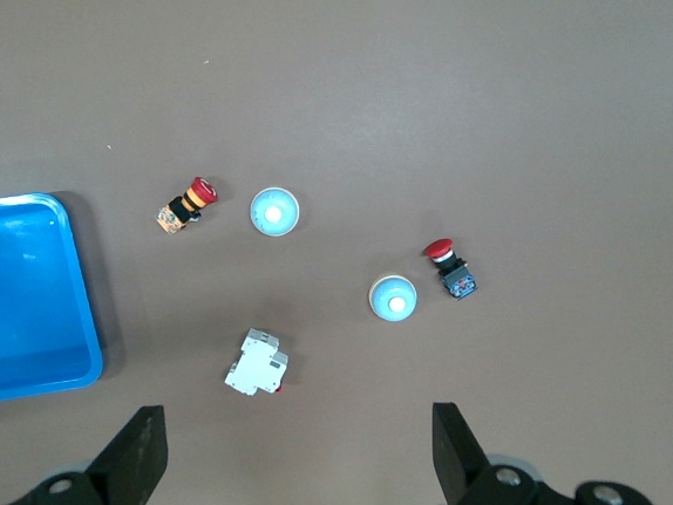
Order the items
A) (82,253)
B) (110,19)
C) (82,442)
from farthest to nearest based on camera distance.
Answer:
1. (82,442)
2. (82,253)
3. (110,19)

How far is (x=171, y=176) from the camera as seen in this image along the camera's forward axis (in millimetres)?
591

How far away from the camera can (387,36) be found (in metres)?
0.57

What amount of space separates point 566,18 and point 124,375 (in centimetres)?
76.4

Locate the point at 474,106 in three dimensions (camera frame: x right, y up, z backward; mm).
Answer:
(180, 192, -593)

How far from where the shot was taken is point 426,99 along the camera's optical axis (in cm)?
58.9

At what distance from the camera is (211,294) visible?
0.62m

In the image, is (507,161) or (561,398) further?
(561,398)

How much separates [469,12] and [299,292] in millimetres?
426

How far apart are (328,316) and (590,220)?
0.38 meters

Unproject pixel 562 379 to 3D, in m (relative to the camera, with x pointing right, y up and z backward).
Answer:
(0.328, -0.185, -0.664)

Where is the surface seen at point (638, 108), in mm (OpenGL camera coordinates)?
(401, 192, -602)

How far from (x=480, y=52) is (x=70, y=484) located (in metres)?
0.62

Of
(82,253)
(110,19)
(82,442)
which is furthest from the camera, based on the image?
(82,442)

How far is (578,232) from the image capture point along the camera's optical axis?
628mm

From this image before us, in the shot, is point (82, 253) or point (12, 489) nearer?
point (82, 253)

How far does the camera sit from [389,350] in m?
0.65

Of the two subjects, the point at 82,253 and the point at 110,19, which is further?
the point at 82,253

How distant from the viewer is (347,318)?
63.6 cm

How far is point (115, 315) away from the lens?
0.62m

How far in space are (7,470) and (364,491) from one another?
524mm

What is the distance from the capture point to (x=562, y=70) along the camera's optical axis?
0.59 metres
